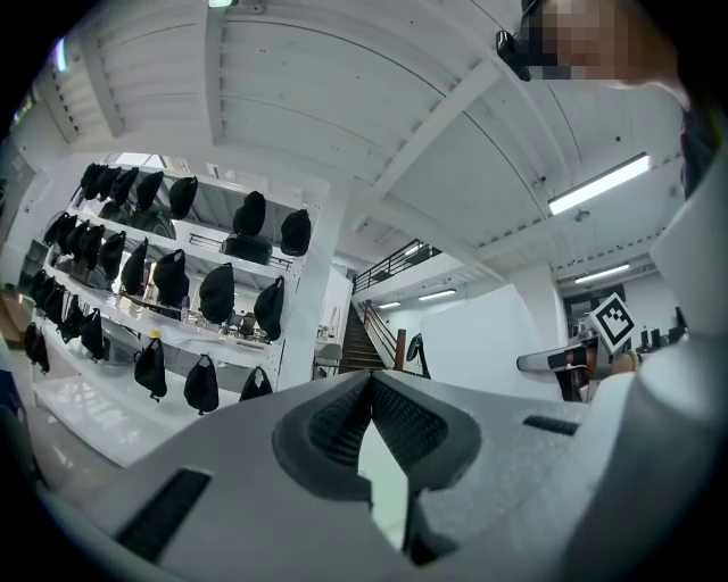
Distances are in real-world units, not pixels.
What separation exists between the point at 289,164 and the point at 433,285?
402.8 centimetres

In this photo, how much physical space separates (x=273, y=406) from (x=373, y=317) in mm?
4868

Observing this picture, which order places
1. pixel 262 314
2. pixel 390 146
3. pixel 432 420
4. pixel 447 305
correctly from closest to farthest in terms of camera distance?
pixel 432 420 → pixel 262 314 → pixel 390 146 → pixel 447 305

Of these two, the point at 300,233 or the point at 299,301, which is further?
the point at 299,301

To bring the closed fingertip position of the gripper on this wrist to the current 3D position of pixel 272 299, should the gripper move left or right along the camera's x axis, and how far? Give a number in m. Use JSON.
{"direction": "left", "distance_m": 0.405}

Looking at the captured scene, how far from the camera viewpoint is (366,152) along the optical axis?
56.57 inches

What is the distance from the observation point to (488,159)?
120.2 cm

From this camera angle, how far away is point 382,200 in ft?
6.071

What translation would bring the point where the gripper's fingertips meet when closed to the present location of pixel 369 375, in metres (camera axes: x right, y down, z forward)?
(-0.006, 0.002, -0.009)

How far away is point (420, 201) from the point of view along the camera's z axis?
1933 millimetres

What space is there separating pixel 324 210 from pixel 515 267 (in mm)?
3684

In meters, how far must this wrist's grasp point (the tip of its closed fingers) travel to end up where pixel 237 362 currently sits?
0.794

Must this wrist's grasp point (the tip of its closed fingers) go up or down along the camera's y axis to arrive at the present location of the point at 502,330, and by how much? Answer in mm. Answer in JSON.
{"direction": "down", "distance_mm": 23}

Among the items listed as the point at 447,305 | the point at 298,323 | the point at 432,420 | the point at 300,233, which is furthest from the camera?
the point at 447,305

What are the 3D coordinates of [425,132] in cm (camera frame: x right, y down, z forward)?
(48.4, -126.0, 106.6)

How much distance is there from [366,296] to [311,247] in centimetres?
443.4

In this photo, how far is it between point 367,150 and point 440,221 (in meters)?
1.340

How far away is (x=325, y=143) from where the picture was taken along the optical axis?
53.66 inches

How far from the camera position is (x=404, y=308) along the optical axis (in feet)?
17.991

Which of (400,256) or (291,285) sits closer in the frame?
(291,285)

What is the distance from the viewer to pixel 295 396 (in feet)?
0.243

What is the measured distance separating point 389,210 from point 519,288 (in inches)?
117.97

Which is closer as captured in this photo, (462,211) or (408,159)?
(408,159)

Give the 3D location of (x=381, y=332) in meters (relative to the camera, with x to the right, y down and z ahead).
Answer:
(0.411, 1.206, 4.474)

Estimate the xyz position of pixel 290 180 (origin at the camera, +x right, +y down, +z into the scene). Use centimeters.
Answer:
(-78.3, -111.5, 152.6)

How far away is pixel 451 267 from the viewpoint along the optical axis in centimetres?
301.8

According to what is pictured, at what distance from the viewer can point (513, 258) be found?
2572 mm
